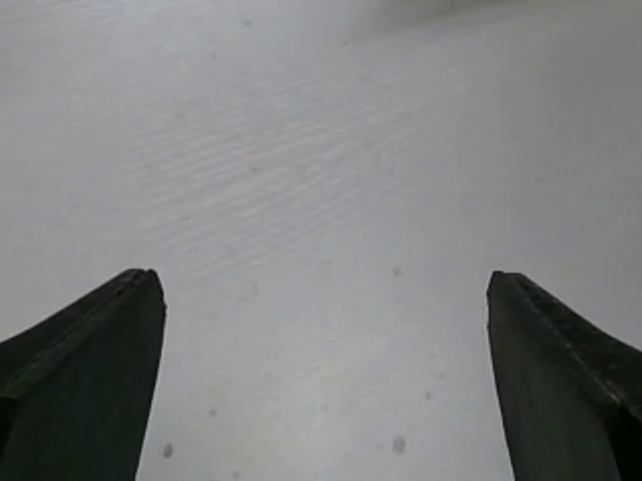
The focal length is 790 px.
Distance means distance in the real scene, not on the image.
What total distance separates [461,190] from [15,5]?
212 mm

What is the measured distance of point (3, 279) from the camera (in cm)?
32.1

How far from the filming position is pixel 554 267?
40.0cm

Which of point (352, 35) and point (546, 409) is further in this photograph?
point (352, 35)

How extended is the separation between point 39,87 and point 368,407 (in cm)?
20.2

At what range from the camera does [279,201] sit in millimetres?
352

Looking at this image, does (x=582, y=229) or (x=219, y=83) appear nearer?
(x=219, y=83)

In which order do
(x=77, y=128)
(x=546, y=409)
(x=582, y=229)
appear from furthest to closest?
(x=582, y=229)
(x=77, y=128)
(x=546, y=409)

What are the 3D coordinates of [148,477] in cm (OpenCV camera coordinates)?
(-7.4, 10.2, 34.7)

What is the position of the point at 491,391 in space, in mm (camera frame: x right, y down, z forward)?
(86, 75, 395)

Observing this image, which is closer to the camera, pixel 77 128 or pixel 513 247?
pixel 77 128

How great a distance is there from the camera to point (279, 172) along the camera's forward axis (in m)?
0.35

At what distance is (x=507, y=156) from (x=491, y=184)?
0.054ft

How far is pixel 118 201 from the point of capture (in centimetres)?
33.1

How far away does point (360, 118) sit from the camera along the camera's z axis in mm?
360

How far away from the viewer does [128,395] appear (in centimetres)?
13.1

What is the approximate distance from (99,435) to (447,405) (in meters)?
0.29

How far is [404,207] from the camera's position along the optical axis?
0.37 m

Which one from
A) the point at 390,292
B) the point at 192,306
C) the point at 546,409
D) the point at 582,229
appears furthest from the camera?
the point at 582,229

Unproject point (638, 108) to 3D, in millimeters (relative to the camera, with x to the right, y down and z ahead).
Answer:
(168, -70, 408)

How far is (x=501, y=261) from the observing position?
1.280 ft

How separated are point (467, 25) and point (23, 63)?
200 mm

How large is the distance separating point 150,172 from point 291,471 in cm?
15.0
